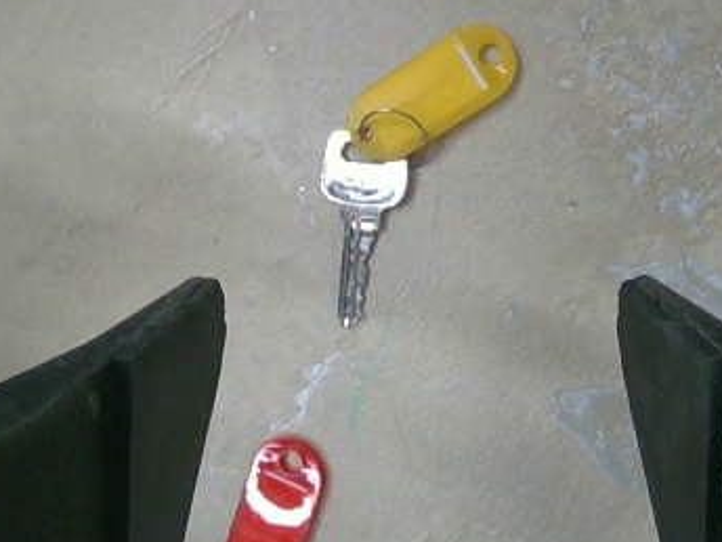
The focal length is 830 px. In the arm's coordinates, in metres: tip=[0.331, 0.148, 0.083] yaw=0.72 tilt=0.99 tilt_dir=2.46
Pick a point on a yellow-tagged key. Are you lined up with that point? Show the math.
Yellow-tagged key: at (464, 70)
Where the gripper would land if lowered vertically: (489, 285)
Error right in the picture ≈ -0.004 m
Error up in the picture ≈ 0.057 m
Picture right, in the arm's axes = (cos(yaw), sin(yaw)) = (cos(0.72), sin(0.72)) = (0.752, 0.659)
Picture up, in the arm's axes = (-sin(yaw), cos(yaw)) = (-0.659, 0.752)
Move = error right × picture right + error up × picture up = -0.004 × (0.752, 0.659) + 0.057 × (-0.659, 0.752) = (-0.041, 0.040) m
New position = tip + move = (0.331, 0.148) + (-0.041, 0.040) = (0.290, 0.188) m
Length of the move = √((-0.041)² + 0.040²) = 0.057 m
Lined up (within 0.02 m)? 0.057 ≥ 0.02, so no
